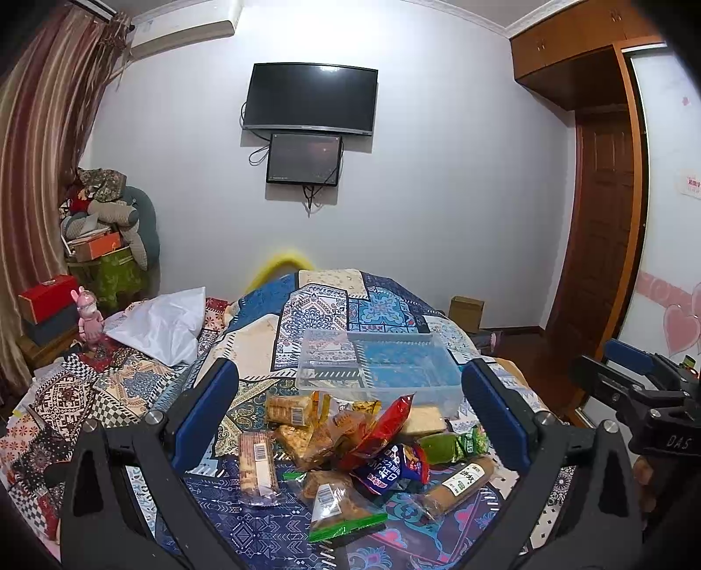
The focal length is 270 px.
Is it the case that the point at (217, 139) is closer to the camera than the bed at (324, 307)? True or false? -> False.
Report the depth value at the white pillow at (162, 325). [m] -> 0.784 m.
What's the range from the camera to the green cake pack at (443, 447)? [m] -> 0.287 m.
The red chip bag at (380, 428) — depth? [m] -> 0.253 m.
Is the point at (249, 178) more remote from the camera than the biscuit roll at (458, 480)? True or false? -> True.
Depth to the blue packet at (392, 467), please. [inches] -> 9.7 in.
